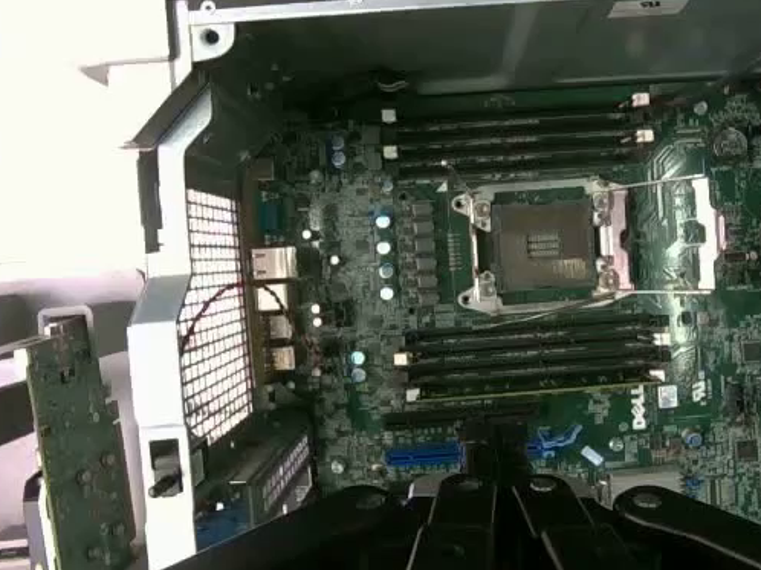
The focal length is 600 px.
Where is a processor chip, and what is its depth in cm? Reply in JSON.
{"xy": [543, 242], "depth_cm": 35.1}
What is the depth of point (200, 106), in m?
0.216
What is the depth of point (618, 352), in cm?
35.2
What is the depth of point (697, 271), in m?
0.338
